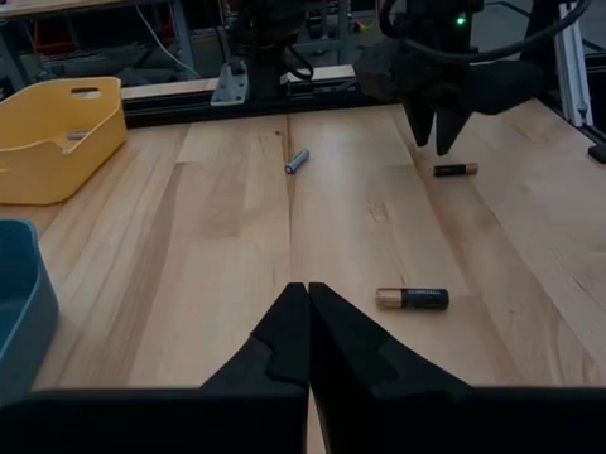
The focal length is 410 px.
Estimate the distance from the camera to pixel (191, 72). Report lengths in cm. A rough figure will do.
=> 278
How far back from the lens is pixel (201, 266)? Report lengths in cm. A rough figure will do.
=> 35
Camera distance of pixel (203, 143)? Report lengths in cm. A rough figure will do.
=> 53
How much greater is the camera distance to pixel (24, 126) than to pixel (134, 373)? Report lengths in cm. A rough figure will do.
=> 24
depth check: pixel (361, 28) vs pixel (278, 261), which is farther
=> pixel (361, 28)
Calculate the distance from pixel (201, 266) to pixel (24, 126). Report lengths in cm. A rough figure will do.
=> 36
Judging from the image, how far is pixel (278, 261) from pixel (191, 72)? Report lengths in cm. A rough figure will do.
=> 278
What is the Euclidean distance between pixel (134, 373) and pixel (203, 143)? Report lengths in cm. A rough figure will do.
=> 34
